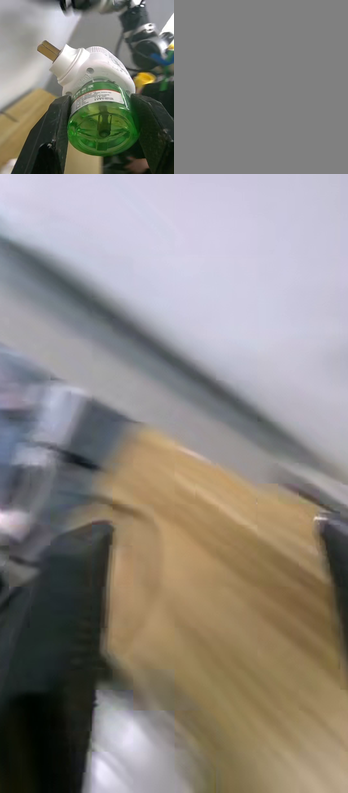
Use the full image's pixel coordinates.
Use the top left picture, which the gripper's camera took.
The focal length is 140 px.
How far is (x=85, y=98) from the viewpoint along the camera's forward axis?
0.082 metres

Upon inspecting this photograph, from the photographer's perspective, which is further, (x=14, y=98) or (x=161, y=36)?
(x=14, y=98)

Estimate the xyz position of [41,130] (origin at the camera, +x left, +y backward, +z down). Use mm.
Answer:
(20, -62, 19)

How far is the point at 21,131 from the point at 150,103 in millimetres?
340

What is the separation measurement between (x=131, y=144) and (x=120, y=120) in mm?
20

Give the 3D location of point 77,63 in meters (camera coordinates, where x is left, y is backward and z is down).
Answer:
(0.007, -0.101, -0.017)

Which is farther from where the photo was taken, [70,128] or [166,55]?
[166,55]

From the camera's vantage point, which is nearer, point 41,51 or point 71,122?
point 71,122

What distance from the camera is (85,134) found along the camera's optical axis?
8.3cm

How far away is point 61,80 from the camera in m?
0.105

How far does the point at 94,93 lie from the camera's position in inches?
3.24

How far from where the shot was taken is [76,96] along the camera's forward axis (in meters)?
0.089

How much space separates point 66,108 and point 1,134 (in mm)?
296

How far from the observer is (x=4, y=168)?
25.2 cm

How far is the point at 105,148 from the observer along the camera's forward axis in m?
0.087

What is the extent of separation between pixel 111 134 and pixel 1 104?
42.5cm

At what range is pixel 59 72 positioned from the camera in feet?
0.338

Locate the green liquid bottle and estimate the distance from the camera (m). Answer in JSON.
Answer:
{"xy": [101, 119], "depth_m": 0.077}
